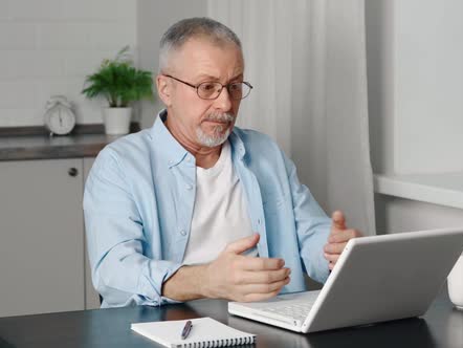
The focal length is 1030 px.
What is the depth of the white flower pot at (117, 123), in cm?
449.6
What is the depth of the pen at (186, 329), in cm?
187.0
